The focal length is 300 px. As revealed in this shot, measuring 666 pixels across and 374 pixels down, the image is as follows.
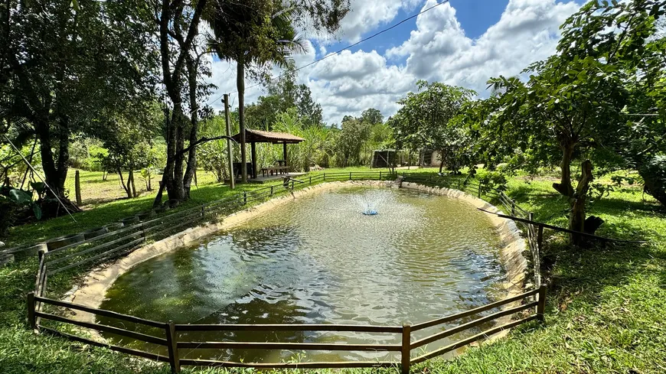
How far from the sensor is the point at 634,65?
5312mm

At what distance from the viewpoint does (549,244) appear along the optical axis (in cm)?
684

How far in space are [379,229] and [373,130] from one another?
33350 millimetres

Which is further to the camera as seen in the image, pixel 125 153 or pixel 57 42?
pixel 125 153

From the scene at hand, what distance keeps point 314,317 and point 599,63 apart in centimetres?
562

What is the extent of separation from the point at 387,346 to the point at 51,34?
10.2 m

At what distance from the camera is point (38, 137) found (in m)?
9.84

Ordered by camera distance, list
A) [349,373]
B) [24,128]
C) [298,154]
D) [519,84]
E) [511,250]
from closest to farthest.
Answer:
[349,373] < [519,84] < [511,250] < [24,128] < [298,154]

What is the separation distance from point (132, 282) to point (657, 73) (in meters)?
10.4

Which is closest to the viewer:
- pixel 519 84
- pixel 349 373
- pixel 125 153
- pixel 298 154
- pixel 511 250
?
pixel 349 373

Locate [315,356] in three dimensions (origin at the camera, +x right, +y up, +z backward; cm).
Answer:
(-24, -227, -406)

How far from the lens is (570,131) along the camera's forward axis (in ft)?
19.5

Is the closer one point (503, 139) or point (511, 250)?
point (503, 139)

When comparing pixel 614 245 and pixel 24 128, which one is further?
pixel 24 128

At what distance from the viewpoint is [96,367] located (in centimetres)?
332

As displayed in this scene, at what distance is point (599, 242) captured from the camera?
6.13 meters

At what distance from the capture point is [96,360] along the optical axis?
3.48 metres

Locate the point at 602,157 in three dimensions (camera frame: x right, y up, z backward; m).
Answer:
(4.85, 0.54, -5.48)

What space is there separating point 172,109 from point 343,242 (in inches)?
298

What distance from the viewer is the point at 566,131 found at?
5.90 m

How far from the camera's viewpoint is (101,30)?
8.23m

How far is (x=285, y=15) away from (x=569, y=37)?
12.7 m

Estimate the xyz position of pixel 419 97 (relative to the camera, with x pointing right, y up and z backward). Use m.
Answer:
(6.22, 6.42, -21.83)
